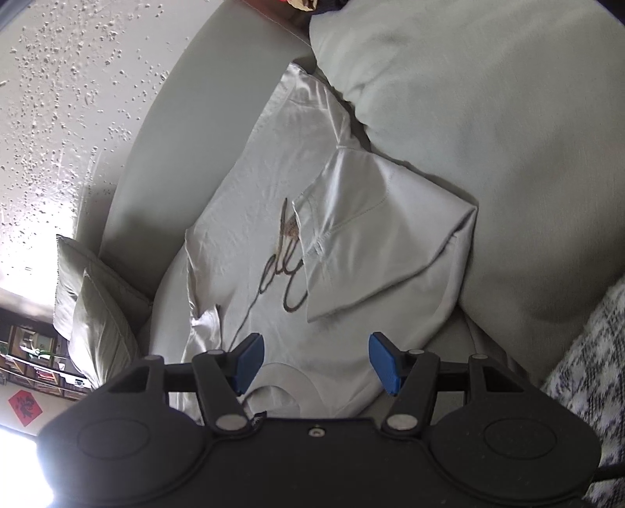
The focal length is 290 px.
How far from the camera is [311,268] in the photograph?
23.5 cm

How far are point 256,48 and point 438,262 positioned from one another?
50.7 centimetres

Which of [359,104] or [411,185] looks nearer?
[411,185]

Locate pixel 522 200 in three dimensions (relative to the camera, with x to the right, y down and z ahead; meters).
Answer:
(0.095, -0.033, 0.108)

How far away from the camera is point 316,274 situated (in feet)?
0.752

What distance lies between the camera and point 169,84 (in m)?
0.456

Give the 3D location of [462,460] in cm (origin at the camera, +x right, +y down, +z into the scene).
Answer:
(2.8, 3.6, 4.2)

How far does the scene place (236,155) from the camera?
548 millimetres

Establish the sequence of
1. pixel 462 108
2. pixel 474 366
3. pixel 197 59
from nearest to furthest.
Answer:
1. pixel 474 366
2. pixel 462 108
3. pixel 197 59

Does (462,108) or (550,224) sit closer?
(550,224)

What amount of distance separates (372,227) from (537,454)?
7.13 inches

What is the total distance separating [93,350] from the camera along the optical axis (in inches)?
28.62

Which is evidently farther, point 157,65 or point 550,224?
point 157,65

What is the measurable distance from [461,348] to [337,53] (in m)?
0.358

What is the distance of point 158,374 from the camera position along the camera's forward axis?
74mm

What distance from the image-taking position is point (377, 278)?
0.184 meters

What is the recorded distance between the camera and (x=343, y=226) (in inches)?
8.97

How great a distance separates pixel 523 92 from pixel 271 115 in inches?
18.13

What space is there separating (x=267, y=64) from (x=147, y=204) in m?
0.463

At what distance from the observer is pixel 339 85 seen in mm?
320

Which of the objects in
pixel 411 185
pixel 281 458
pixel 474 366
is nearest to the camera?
pixel 281 458

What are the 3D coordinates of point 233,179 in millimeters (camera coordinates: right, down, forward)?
(-157, -172, 510)

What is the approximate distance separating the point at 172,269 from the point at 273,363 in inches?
22.15
